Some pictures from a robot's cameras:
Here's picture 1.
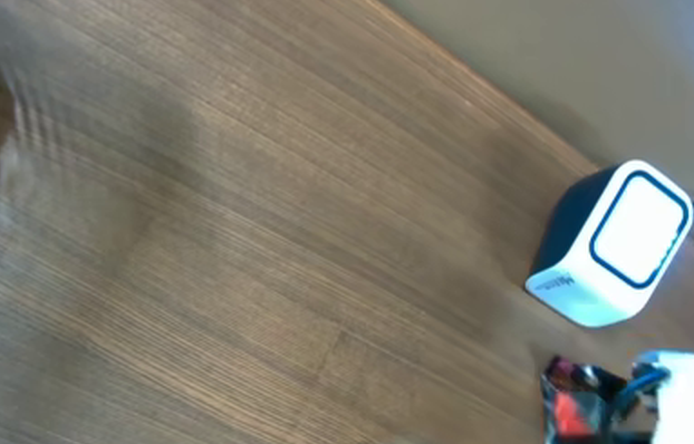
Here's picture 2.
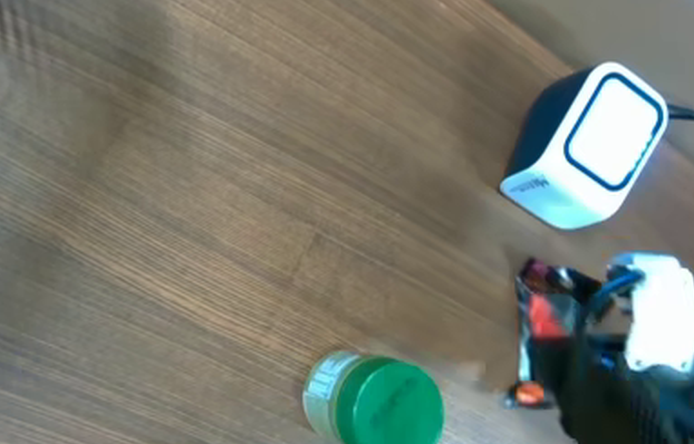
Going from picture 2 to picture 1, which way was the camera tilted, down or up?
up
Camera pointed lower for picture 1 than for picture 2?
no
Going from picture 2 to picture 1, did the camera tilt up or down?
up
